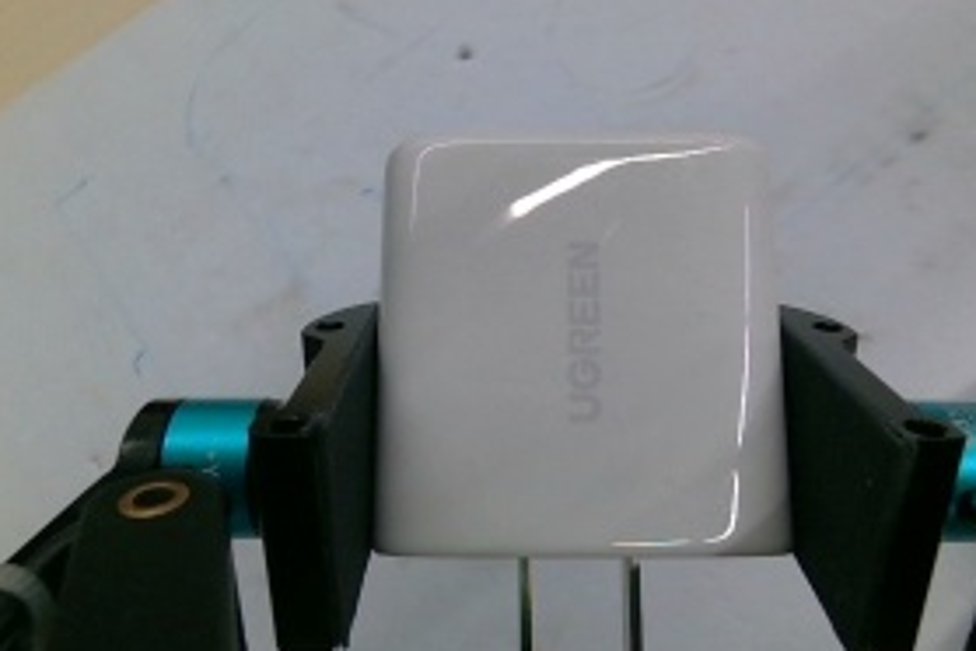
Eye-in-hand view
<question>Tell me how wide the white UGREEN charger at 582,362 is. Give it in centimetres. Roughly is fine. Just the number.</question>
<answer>5</answer>
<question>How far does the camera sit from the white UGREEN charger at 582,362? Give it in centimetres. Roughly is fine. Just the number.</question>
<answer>10</answer>
